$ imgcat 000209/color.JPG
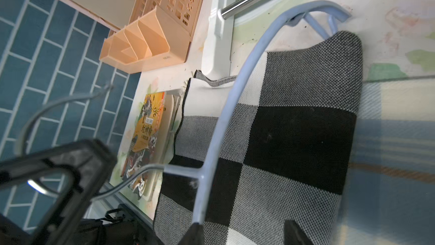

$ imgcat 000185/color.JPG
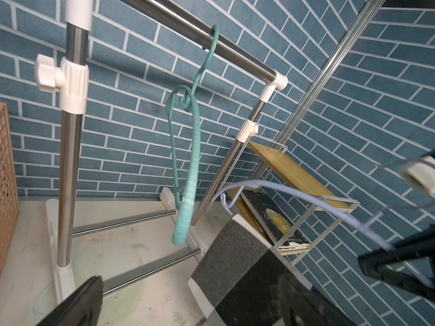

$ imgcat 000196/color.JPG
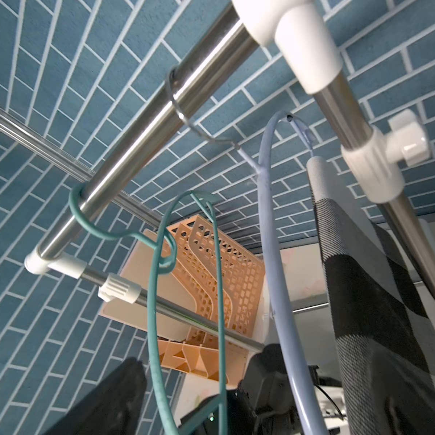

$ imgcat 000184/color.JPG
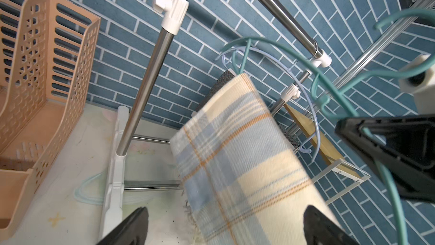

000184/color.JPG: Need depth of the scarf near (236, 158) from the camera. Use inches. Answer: roughly 9.0 in
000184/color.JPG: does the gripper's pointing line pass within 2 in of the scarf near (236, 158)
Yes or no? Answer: no
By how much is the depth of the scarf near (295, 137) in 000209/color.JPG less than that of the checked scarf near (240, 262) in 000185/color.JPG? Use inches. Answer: 4.7 in
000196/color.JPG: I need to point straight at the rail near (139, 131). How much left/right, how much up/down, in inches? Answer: left: 3.4 in, up: 2.5 in
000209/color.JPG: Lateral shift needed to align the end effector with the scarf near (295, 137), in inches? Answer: right: 2.5 in
